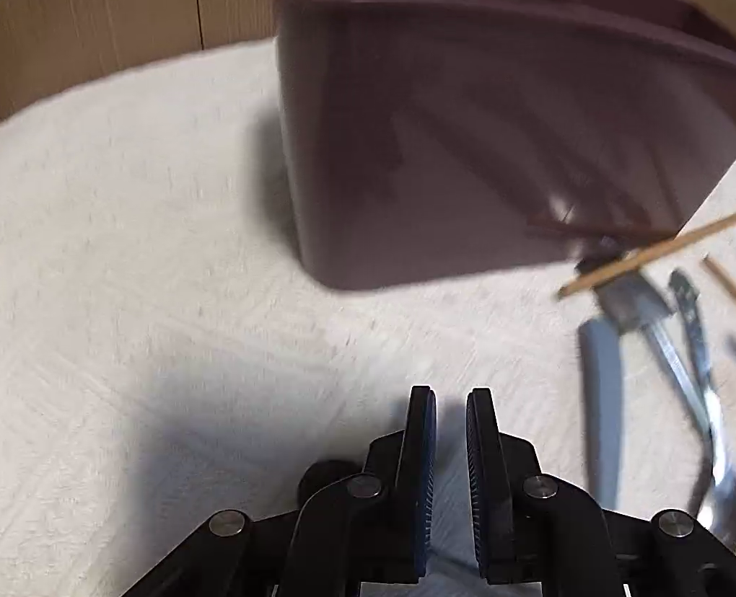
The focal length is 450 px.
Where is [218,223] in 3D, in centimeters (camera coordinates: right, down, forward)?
(-6.1, -2.9, 17.3)

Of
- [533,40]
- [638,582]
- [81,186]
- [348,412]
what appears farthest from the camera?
[81,186]

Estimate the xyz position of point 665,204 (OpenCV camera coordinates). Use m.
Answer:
(0.119, -0.038, 0.147)

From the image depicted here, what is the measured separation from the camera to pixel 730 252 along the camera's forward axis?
17.7 cm

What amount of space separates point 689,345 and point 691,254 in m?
0.057

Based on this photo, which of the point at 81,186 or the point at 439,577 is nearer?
the point at 439,577

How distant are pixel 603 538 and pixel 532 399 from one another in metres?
0.081

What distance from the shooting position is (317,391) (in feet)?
0.448

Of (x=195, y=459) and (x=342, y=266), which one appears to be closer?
(x=195, y=459)

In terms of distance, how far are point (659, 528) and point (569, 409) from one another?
8.0 centimetres

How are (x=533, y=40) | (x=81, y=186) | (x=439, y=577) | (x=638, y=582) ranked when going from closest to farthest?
(x=638, y=582) < (x=533, y=40) < (x=439, y=577) < (x=81, y=186)

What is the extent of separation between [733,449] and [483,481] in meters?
0.126

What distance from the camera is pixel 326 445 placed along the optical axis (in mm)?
127

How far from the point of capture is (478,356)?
145mm

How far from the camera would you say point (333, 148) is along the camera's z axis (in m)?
0.103

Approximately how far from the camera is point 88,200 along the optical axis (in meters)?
0.178

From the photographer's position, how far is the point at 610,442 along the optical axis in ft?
0.414

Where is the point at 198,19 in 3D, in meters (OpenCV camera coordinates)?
(-0.125, -0.186, 0.246)

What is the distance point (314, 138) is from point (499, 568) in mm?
99

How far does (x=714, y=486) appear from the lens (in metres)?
0.114

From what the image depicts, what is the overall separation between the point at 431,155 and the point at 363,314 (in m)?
0.063

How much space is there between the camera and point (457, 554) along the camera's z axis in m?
0.110

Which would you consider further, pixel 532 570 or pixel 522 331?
pixel 522 331
